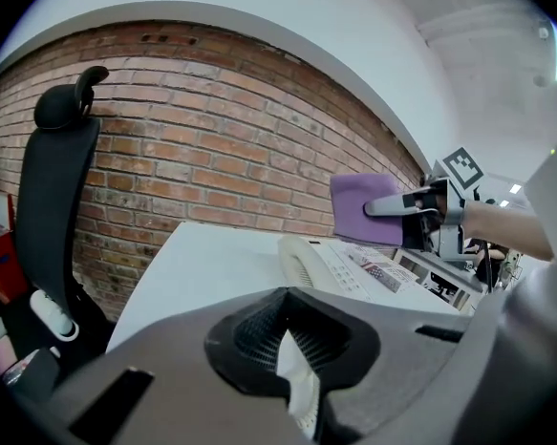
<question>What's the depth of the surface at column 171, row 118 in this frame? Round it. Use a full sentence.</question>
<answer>The camera depth at the surface at column 171, row 118 is 13 in.</answer>
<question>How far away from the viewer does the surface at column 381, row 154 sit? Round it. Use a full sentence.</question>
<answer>The distance from the camera to the surface at column 381, row 154 is 26 in.</answer>
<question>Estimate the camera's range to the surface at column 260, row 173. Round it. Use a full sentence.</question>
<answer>Seen from the camera, the surface at column 260, row 173 lies at a depth of 19 in.</answer>
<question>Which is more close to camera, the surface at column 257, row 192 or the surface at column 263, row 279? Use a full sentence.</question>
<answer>The nearer to the camera, of the surface at column 257, row 192 and the surface at column 263, row 279, is the surface at column 263, row 279.</answer>
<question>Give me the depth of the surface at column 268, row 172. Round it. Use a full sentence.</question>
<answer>The depth of the surface at column 268, row 172 is 20 in.</answer>
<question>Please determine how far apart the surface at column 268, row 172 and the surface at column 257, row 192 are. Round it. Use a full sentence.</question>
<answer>Taking depth into account, the surface at column 268, row 172 and the surface at column 257, row 192 are 3 in apart.</answer>
